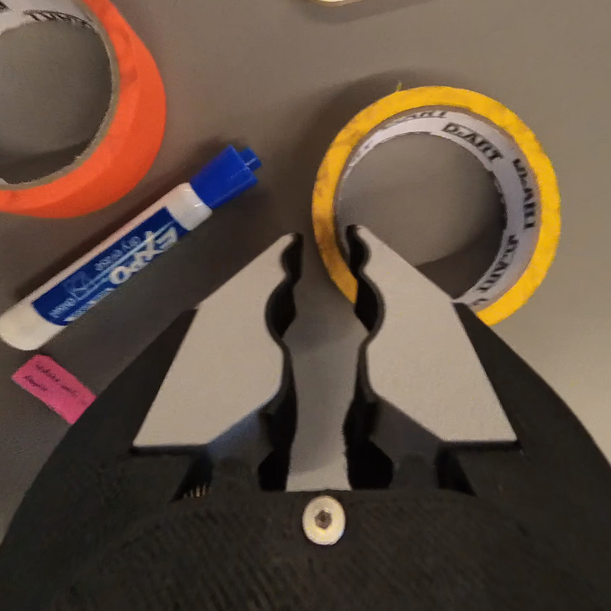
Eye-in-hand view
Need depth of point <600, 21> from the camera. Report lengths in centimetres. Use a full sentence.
Looking through the camera, point <600, 21> is about 14.2 centimetres away.
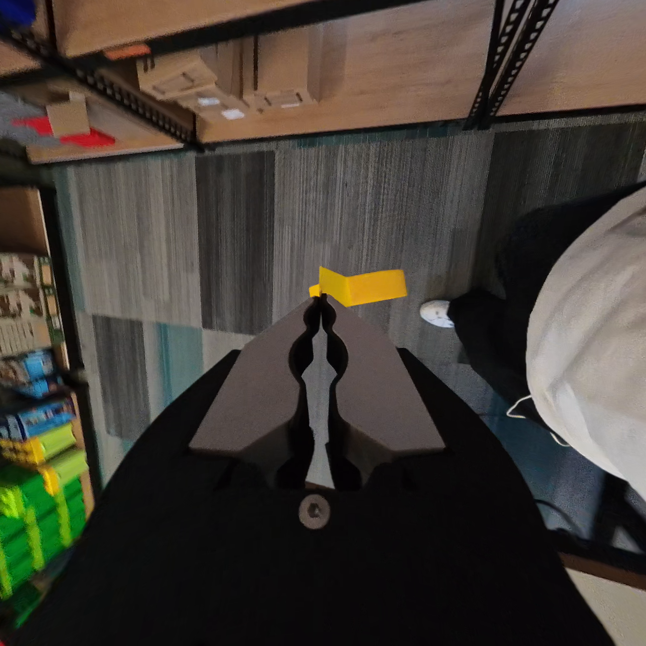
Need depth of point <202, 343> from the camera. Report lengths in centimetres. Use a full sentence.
Looking through the camera, point <202, 343> is about 161.4 centimetres away.
